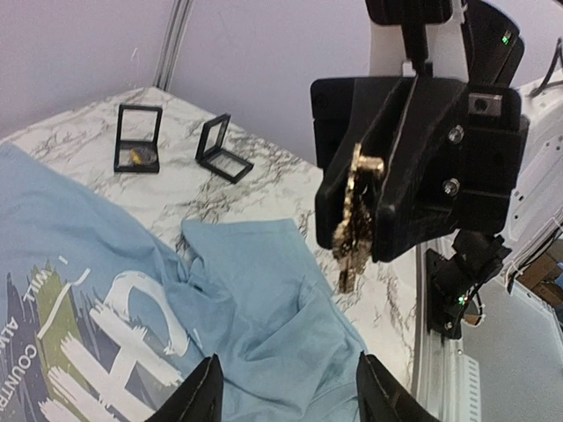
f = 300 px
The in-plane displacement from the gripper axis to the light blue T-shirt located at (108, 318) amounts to 16.7 centimeters to the left and 9.5 centimeters down.
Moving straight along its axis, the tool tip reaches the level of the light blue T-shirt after 10.7 centimeters.
